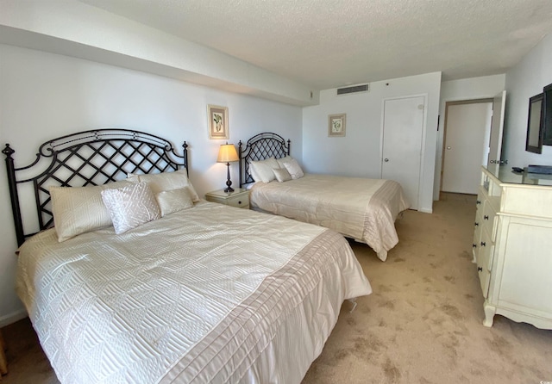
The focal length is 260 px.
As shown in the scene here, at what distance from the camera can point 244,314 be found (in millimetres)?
1040

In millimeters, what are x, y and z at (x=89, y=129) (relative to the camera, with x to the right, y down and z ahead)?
(-1682, -563, 2299)

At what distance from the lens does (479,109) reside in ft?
18.0

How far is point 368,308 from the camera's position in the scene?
206cm

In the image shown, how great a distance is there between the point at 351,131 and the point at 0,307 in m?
5.21

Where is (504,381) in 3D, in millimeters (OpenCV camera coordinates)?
(1272, 1061, 1423)

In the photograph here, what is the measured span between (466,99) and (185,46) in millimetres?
4782

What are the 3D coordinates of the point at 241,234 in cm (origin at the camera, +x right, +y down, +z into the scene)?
(-25, 31, 184)

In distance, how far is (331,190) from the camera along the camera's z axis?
11.1ft

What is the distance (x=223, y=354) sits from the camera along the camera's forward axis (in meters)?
0.88

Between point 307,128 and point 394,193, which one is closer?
point 394,193

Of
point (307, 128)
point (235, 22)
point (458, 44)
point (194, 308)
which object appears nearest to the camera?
point (194, 308)

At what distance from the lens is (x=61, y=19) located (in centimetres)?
181

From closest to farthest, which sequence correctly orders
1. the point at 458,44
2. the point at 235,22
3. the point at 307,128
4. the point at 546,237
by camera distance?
1. the point at 546,237
2. the point at 235,22
3. the point at 458,44
4. the point at 307,128

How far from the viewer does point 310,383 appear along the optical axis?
4.68 feet

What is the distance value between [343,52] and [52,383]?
3811 millimetres

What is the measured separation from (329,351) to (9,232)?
2.50 metres

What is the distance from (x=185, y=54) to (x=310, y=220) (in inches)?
90.4

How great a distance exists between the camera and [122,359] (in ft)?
2.75

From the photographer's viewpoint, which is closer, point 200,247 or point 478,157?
point 200,247

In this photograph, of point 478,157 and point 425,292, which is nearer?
point 425,292

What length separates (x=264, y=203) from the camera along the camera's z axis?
3643 mm

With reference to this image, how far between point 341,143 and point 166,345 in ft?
16.2
